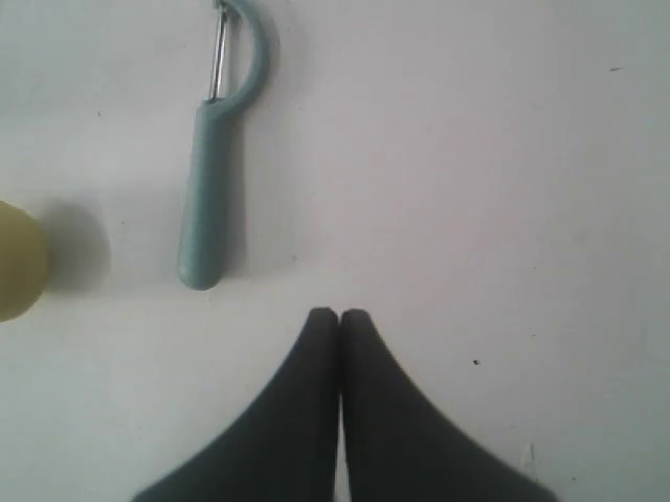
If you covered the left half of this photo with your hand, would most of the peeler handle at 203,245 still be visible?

no

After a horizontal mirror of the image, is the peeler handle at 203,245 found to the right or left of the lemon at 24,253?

left

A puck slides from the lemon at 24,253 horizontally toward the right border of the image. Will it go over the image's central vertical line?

yes

